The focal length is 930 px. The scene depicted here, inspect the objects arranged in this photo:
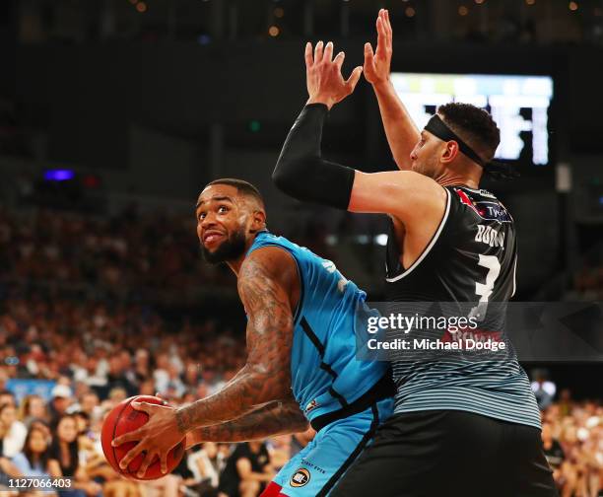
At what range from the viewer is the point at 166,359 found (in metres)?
12.7

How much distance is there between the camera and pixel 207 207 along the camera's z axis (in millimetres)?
3465

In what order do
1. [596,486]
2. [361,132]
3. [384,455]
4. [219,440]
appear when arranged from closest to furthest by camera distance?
[384,455] → [219,440] → [596,486] → [361,132]

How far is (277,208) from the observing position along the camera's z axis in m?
17.4

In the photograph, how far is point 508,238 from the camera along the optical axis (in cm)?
302

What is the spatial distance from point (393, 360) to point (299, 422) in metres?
0.77

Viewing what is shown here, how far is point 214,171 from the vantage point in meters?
19.9

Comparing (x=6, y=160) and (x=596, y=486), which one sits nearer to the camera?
(x=596, y=486)

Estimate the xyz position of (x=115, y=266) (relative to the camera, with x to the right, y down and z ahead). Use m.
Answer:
(-3.39, 0.33, 17.02)

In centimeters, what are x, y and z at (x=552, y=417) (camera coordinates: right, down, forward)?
(282, 190, 1046)

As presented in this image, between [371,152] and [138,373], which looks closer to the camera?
[138,373]

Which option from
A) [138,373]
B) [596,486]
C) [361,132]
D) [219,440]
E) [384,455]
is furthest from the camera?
[361,132]

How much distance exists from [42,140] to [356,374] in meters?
17.6

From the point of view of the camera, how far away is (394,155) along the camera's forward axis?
12.2 ft

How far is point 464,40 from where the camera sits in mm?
17891

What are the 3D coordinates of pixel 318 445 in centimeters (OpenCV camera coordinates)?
(6, 67, 316)

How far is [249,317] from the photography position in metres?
3.13

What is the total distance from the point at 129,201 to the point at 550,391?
31.3 ft

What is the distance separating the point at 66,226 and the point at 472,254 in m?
15.1

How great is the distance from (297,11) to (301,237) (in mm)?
4564

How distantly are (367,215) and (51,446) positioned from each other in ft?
38.6

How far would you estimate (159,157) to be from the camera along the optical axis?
68.3 feet

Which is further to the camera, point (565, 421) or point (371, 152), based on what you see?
point (371, 152)
